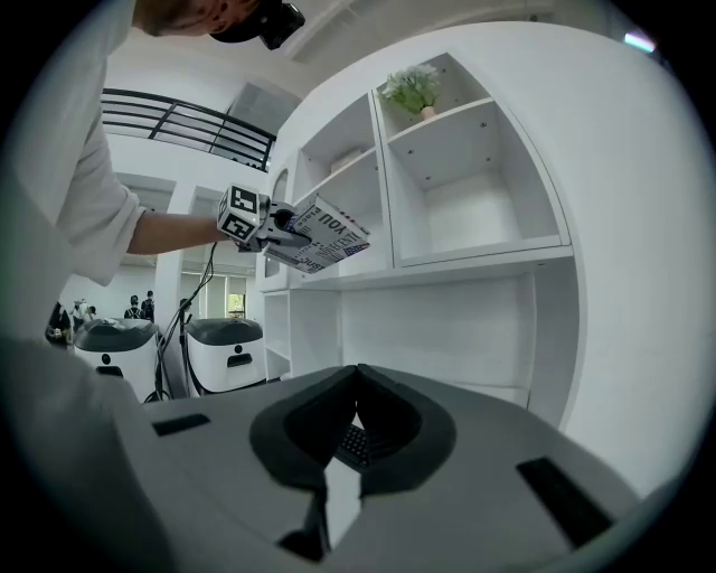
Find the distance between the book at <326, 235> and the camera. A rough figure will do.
359 millimetres
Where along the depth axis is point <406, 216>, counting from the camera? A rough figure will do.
346 millimetres
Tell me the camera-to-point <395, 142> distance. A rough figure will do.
320 millimetres
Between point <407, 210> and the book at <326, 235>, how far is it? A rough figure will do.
193 millimetres
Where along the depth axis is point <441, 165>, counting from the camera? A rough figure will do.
380 millimetres
